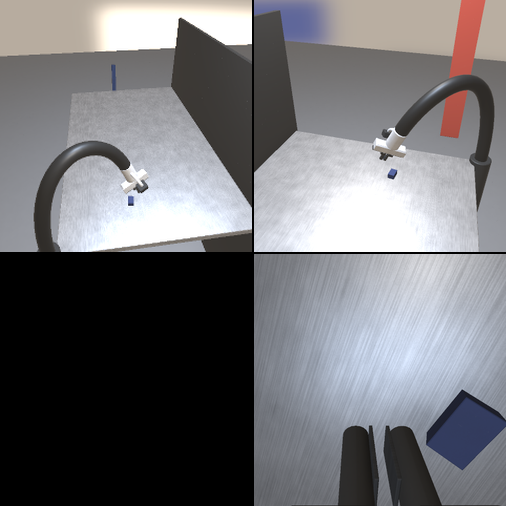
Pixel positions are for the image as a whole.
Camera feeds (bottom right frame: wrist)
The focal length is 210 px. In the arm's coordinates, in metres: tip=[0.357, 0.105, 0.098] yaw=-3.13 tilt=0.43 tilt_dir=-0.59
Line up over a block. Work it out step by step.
Block: at (464, 429)
Going straight down, the gripper lands at: (402, 393)
Offset right in the picture ≈ 0.039 m
Offset up in the picture ≈ -0.013 m
Picture right, in the arm's axes = (cos(yaw), sin(yaw)) = (cos(-3.13), sin(-3.13)) = (-1.000, -0.012)
Picture up, in the arm's axes = (-sin(yaw), cos(yaw)) = (0.012, -1.000)
Move = offset right * picture right + offset up * picture up = 0.039 * (-1.000, -0.012) + (-0.013) * (0.012, -1.000) = (-0.039, 0.013) m
New position = tip + move = (0.357, 0.105) + (-0.039, 0.013) = (0.318, 0.118) m
Distance to move = sqrt((-0.039)^2 + 0.013^2) = 0.041 m
Lined up already (within 0.02 m)? 0.041 >= 0.02, so no
